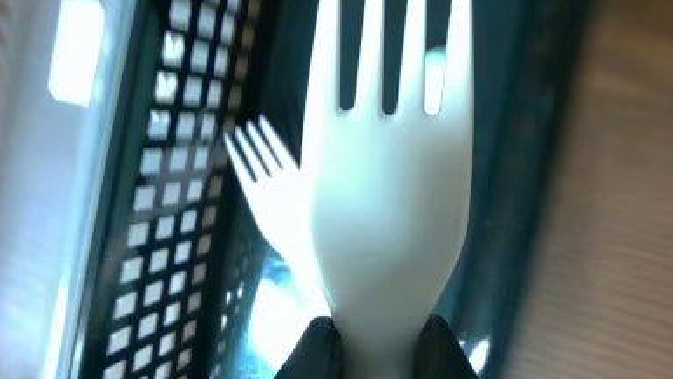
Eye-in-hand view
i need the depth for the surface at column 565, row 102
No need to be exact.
About 22 cm
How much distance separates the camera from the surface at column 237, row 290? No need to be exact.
About 26 cm
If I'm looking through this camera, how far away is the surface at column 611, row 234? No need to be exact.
About 22 cm
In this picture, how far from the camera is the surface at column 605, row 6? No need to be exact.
About 21 cm
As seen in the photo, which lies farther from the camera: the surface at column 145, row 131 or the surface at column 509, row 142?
The surface at column 509, row 142
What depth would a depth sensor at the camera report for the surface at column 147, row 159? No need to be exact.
About 19 cm
